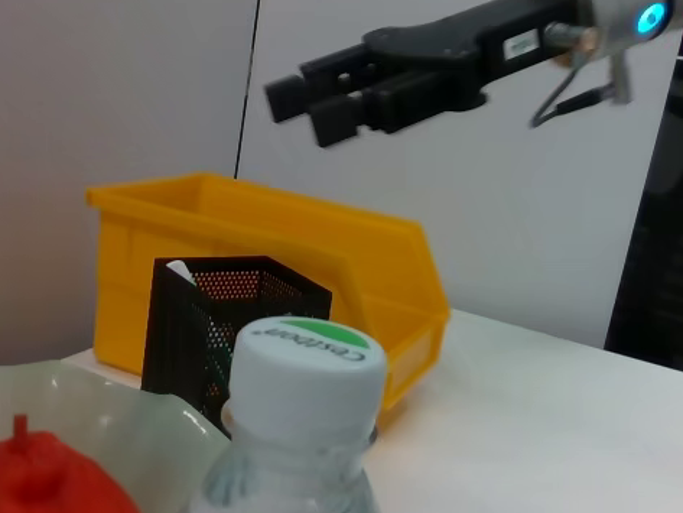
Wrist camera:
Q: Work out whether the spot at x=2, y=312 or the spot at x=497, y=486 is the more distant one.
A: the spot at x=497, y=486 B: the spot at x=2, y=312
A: B
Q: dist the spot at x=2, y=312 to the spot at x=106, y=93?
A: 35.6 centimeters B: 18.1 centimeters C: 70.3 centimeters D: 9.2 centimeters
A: B
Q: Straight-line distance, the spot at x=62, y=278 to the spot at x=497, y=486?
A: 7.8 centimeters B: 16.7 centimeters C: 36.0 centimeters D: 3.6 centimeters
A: C
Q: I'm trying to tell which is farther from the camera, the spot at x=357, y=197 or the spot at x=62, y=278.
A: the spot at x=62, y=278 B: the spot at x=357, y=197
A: B
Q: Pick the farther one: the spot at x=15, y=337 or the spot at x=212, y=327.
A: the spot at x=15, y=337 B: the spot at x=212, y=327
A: A
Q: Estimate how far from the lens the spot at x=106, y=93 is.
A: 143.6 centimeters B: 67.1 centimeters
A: B
